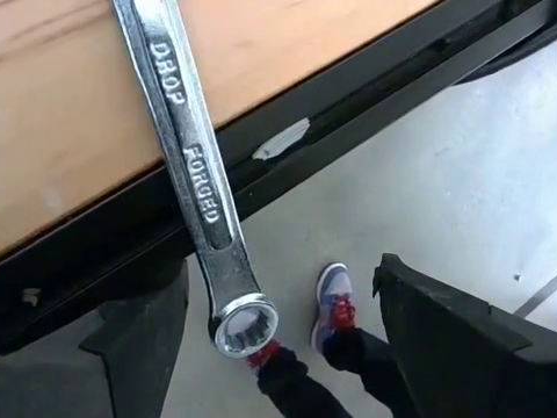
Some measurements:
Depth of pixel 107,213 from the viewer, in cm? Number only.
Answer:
7.0
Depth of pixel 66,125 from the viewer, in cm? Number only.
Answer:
5.9
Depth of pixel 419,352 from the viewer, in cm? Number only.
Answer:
8.6
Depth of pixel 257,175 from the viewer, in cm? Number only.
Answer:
9.0
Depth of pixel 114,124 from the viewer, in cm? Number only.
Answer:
6.4
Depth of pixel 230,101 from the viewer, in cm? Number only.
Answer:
7.8
